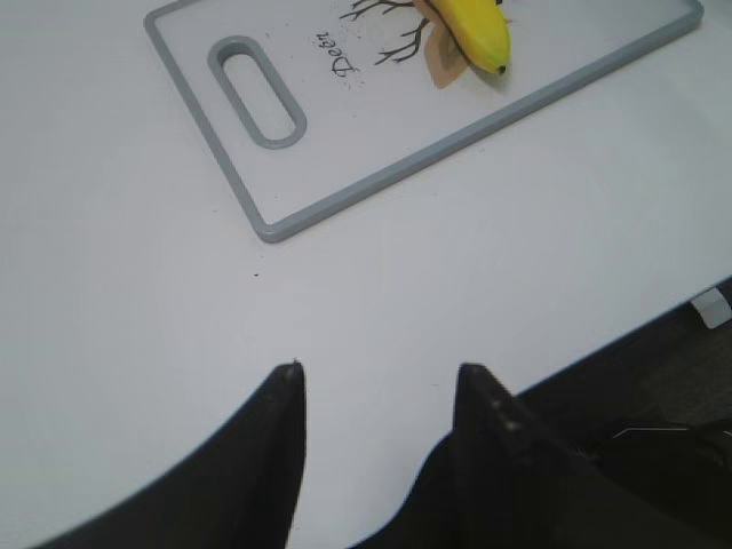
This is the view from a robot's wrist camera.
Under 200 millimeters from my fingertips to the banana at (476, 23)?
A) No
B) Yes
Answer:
A
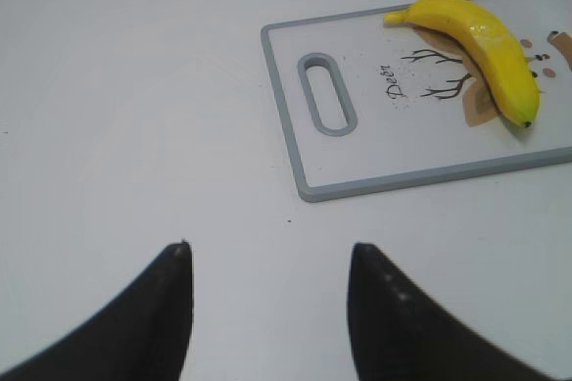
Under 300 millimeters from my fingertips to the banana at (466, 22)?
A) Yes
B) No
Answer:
B
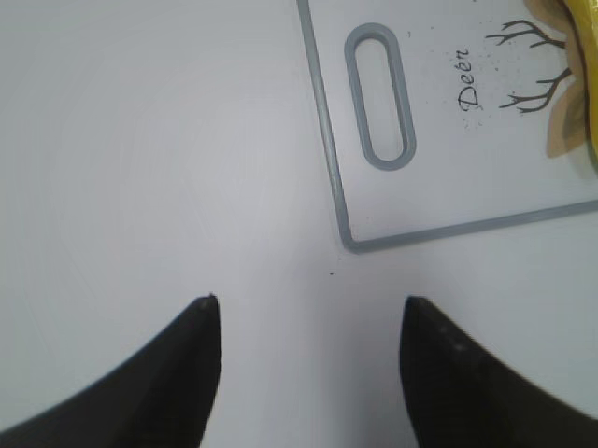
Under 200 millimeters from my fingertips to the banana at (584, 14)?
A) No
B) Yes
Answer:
A
